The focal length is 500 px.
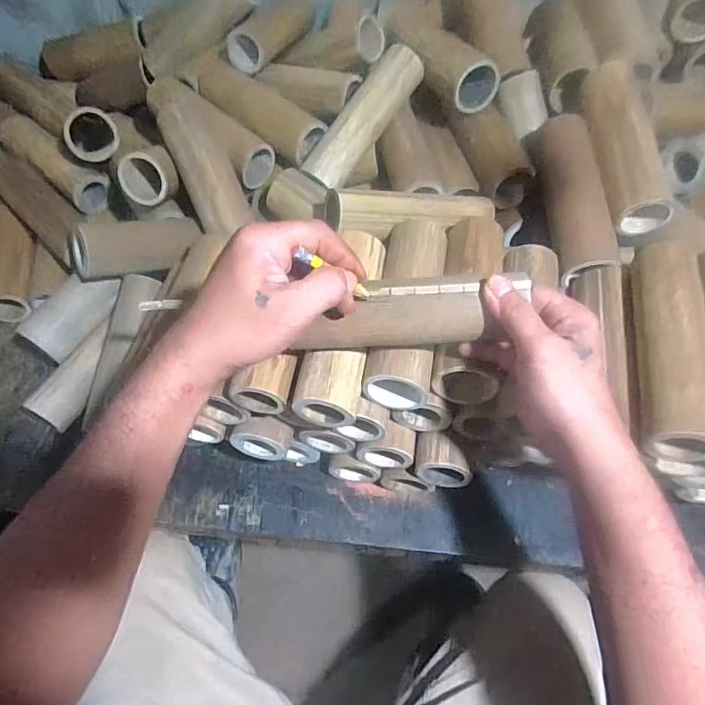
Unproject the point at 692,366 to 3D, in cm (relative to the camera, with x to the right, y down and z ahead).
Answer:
(24.4, 1.1, 36.6)

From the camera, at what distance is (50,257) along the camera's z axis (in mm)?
628

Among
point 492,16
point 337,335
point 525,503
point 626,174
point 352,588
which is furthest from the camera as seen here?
point 352,588

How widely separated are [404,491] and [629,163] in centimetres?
38.6

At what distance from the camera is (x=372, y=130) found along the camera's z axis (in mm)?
581

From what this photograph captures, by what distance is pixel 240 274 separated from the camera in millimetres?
287

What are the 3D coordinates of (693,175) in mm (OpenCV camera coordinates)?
(330, -171, 499)

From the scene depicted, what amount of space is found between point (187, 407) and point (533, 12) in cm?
69.6

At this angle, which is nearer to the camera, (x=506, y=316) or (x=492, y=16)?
(x=506, y=316)

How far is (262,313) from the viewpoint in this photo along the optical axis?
0.290 meters

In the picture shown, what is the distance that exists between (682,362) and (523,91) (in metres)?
0.367

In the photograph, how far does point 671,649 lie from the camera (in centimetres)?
27.7

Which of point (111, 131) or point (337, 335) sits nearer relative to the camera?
point (337, 335)

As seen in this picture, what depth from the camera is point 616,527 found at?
0.990 ft

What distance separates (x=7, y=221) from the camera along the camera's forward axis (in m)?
0.622

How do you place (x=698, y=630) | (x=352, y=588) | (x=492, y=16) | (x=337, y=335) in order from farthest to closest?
(x=352, y=588) > (x=492, y=16) > (x=337, y=335) > (x=698, y=630)

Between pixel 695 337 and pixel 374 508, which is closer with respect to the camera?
pixel 695 337

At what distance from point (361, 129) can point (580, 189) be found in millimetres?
242

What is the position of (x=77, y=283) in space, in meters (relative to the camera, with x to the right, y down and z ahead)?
(-0.307, -0.076, 0.553)

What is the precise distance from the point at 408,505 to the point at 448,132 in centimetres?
44.3

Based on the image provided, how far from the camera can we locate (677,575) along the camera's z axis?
0.934 feet

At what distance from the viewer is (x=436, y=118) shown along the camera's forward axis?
0.647m

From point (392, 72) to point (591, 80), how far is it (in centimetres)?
20.7
